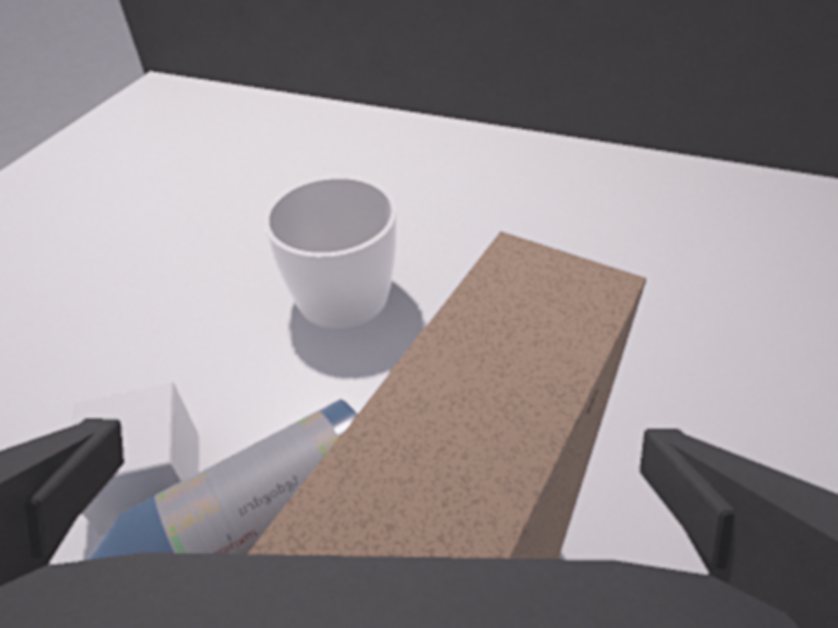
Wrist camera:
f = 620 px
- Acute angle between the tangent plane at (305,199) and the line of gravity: 2 deg
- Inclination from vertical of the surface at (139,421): 90 deg
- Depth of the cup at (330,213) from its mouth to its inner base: 7.4 centimeters
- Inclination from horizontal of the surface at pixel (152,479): 90 deg
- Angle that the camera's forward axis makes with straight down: 44 deg
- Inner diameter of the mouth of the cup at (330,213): 8.6 centimeters
